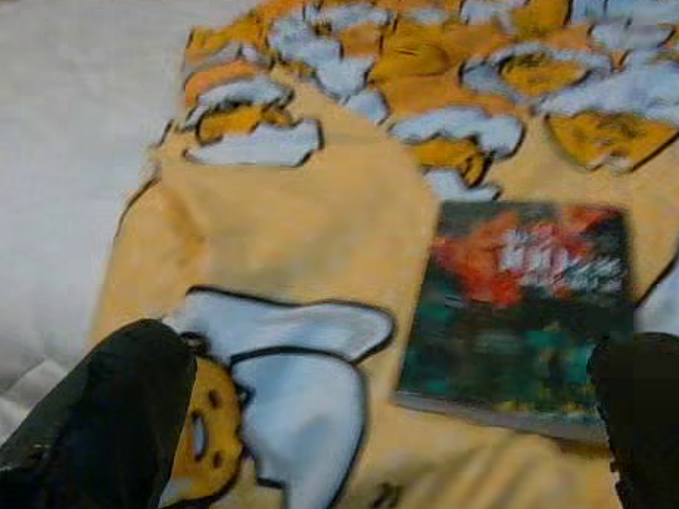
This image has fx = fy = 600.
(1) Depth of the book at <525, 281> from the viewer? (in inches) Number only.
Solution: 15.8
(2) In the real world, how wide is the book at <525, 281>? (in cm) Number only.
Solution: 13.1
